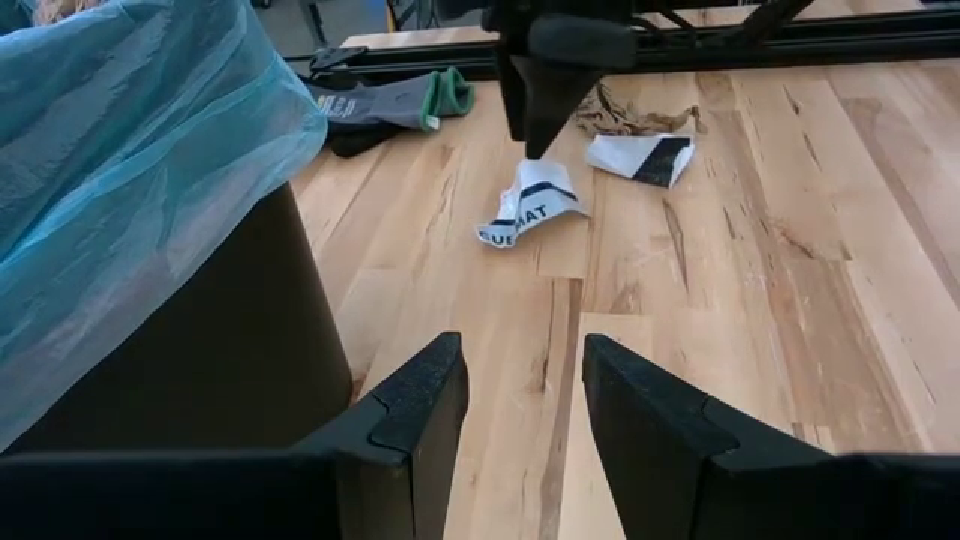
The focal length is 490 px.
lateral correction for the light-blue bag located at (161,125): Left
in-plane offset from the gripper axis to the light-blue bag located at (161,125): Left: 10.7 centimetres, then up: 4.8 centimetres
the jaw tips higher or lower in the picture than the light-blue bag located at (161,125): Lower
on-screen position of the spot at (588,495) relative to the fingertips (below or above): Below
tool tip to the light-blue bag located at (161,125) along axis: 5.4 centimetres
